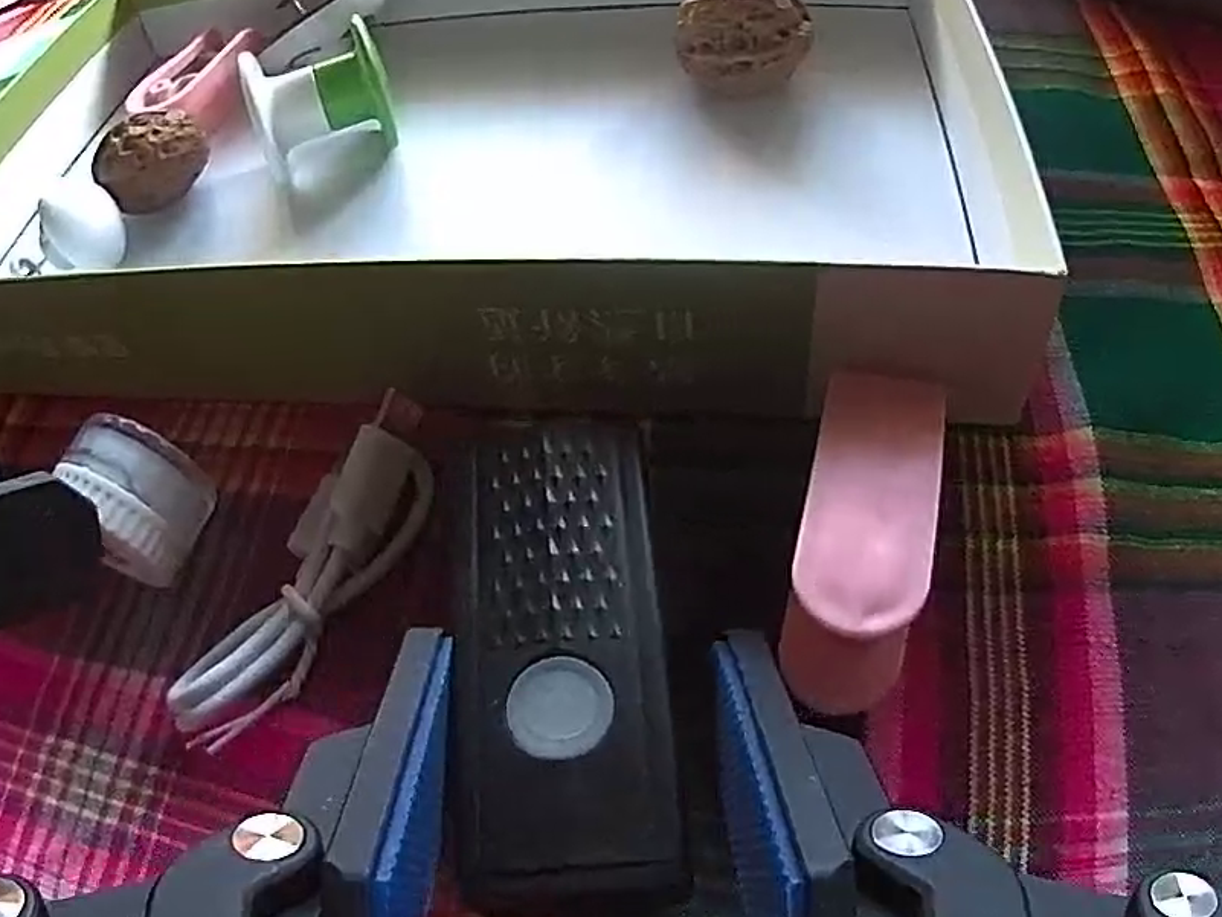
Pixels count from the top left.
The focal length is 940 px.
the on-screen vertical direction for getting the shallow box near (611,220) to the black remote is down
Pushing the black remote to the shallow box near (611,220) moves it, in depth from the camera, farther
